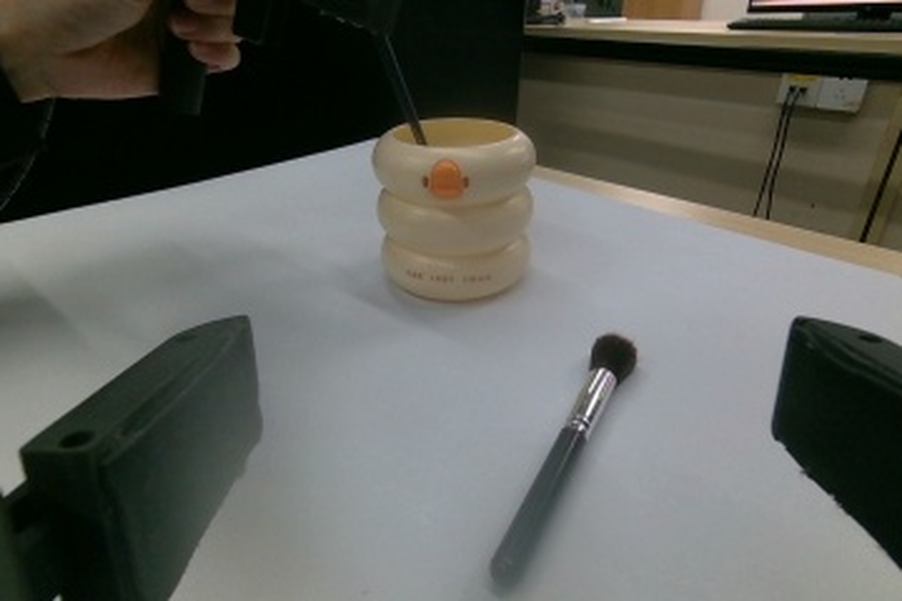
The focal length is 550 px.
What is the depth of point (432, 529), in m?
0.21
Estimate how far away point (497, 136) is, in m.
0.36
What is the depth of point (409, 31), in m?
1.17
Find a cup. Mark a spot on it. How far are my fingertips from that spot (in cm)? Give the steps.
Where the fingertips would meet: pixel (511, 331), depth ~ 11.2 cm
Cup: pixel (454, 206), depth ~ 31.7 cm
Forward = object depth - fingertip depth = 31.7 - 11.2 = 20.5 cm
Right of the fingertips ~ -1.7 cm
Down from the fingertips ~ -6.0 cm
Distance = sqrt(forward**2 + right**2 + down**2) = sqrt(20.5**2 + (-1.7)**2 + (-6.0)**2) = 21.4 cm
